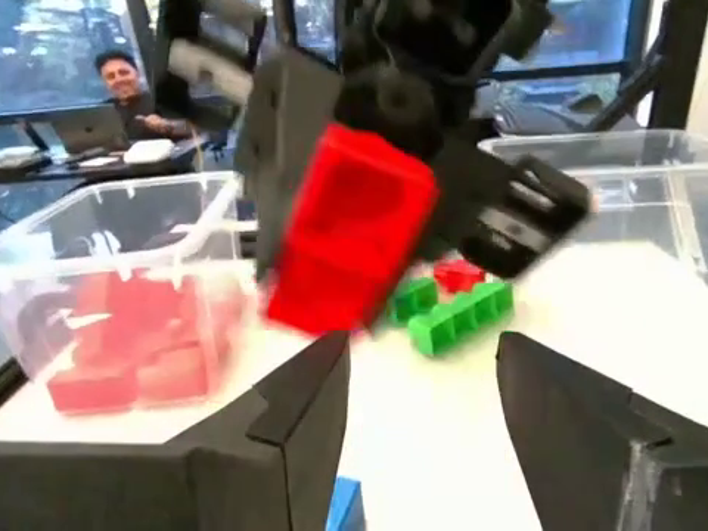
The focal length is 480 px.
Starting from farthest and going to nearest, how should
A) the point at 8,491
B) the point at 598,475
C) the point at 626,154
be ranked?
the point at 626,154
the point at 598,475
the point at 8,491

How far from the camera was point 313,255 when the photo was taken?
0.132 m

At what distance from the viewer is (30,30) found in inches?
109.75

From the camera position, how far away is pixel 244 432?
62 millimetres

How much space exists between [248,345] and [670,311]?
43.1 cm

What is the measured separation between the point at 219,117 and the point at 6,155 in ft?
7.834

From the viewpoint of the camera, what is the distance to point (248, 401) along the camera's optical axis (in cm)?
7.1

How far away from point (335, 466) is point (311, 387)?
2.4 centimetres

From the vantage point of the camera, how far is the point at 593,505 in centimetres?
6.5

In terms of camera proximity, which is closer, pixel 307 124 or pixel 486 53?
pixel 307 124

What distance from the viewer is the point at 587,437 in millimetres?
66

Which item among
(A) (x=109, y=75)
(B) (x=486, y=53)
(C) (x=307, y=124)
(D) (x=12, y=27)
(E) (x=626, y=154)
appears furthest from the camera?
(D) (x=12, y=27)

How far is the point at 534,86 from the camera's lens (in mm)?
3063

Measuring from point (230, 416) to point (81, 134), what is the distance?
2.435m

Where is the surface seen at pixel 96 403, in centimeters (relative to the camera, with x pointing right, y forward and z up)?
(-22.1, 41.3, -11.9)

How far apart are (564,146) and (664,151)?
0.121 meters

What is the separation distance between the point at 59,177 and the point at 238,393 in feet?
6.126

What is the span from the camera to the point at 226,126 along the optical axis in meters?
0.205

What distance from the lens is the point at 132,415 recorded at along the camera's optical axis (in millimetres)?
408

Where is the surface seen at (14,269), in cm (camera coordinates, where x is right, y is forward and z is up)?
(-23.8, 33.8, -0.3)

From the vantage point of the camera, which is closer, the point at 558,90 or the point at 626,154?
the point at 626,154

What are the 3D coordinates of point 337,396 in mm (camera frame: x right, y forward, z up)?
(-3, 88, -24)

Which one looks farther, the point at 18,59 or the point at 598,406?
the point at 18,59
